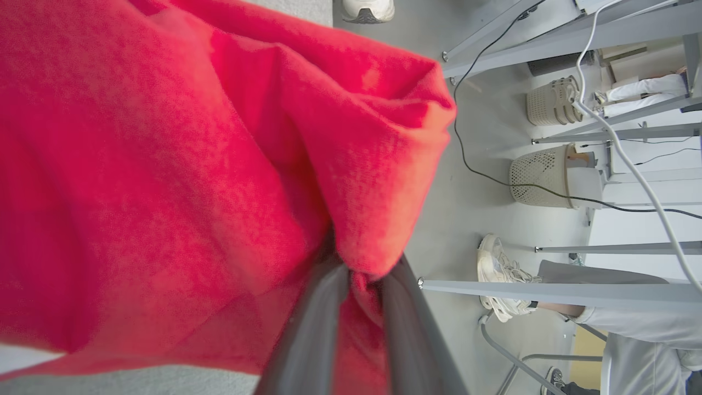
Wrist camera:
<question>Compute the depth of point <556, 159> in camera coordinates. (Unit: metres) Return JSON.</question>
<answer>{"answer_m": 1.16}</answer>
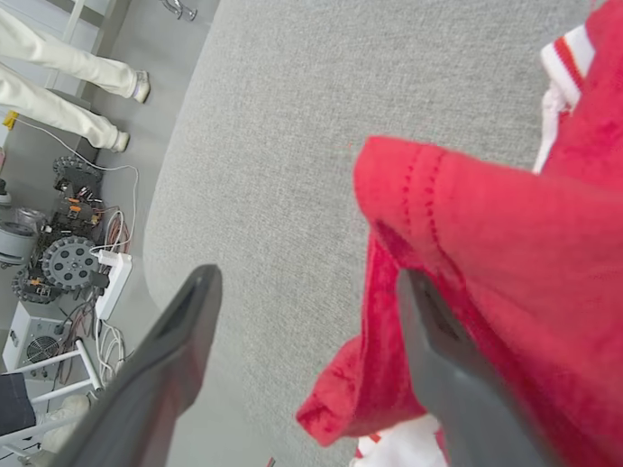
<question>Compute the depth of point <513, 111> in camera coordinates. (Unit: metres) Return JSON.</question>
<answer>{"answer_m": 0.16}</answer>
